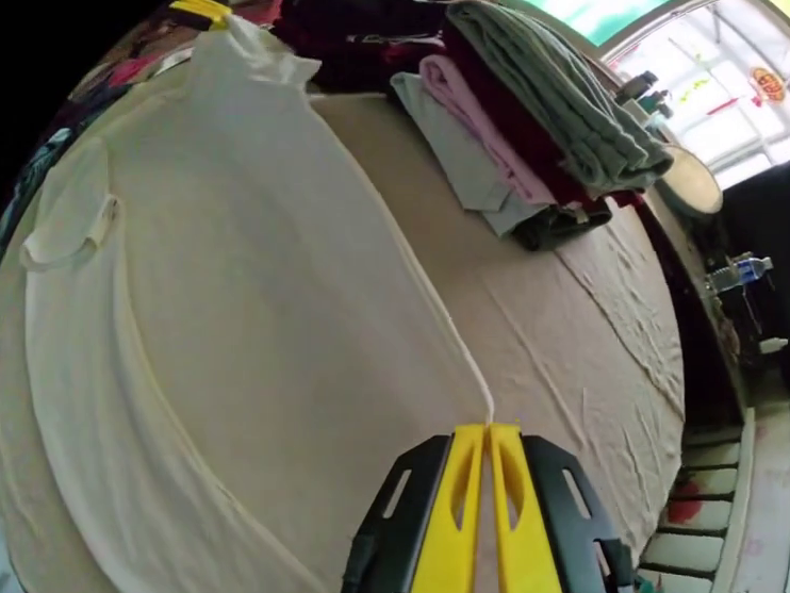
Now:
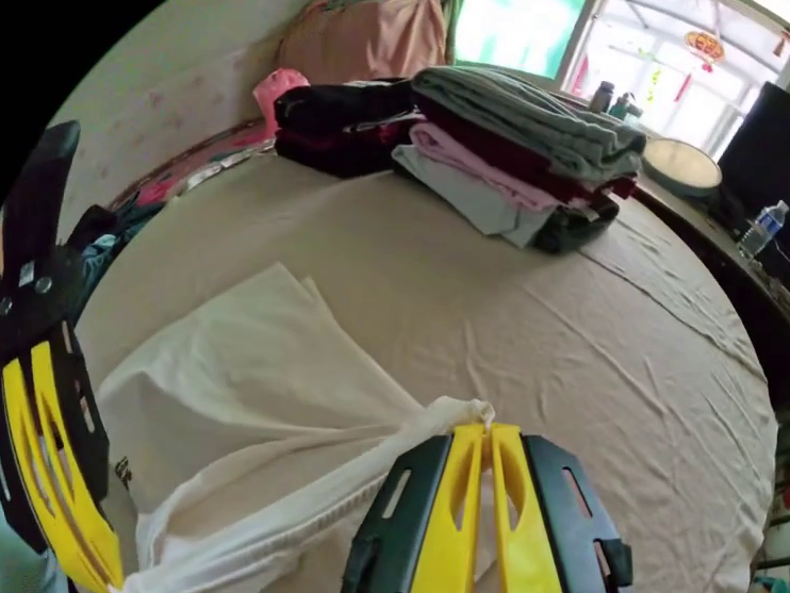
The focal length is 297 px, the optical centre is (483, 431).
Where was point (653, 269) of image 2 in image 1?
[619, 287]
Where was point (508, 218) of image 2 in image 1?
[495, 198]
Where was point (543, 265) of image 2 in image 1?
[514, 262]
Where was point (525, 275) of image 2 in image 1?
[493, 270]
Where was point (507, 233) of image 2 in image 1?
[488, 214]
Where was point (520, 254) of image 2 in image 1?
[494, 242]
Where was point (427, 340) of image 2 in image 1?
[372, 337]
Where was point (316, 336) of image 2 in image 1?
[248, 312]
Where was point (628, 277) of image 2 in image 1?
[593, 291]
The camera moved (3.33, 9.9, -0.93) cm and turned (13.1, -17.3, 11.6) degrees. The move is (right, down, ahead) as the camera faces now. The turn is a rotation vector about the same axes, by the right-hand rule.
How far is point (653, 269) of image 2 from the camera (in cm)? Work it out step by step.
Match in image 1: (619, 287)
Lens distortion: too large to triangulate
Estimated depth ≈ 56.3 cm
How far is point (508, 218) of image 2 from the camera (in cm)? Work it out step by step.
Match in image 1: (495, 198)
Lens distortion: too large to triangulate
Estimated depth ≈ 44.4 cm
